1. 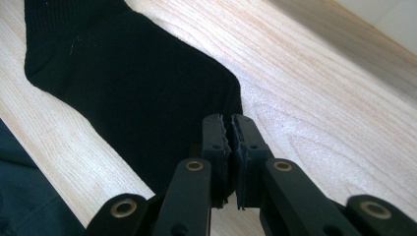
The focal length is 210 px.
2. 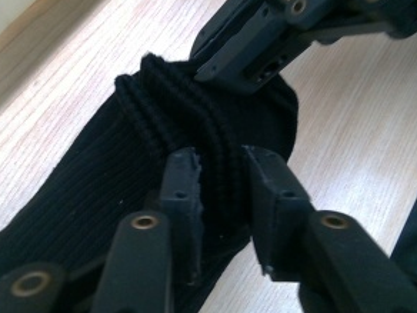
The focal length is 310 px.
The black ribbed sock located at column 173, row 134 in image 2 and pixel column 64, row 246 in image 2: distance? Straight line: 49 mm.
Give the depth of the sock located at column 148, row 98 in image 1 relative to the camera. 138 mm from the camera.
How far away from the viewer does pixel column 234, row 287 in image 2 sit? It's roughly 141 mm from the lens.
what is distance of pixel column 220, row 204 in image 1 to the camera The camera is 76 mm from pixel column 220, row 204 in image 1.
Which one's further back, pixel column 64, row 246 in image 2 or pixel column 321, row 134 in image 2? The more distant is pixel column 321, row 134 in image 2.
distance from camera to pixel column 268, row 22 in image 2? Roughly 101 mm from the viewpoint.
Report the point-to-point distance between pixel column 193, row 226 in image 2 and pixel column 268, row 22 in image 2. 70 mm or so.
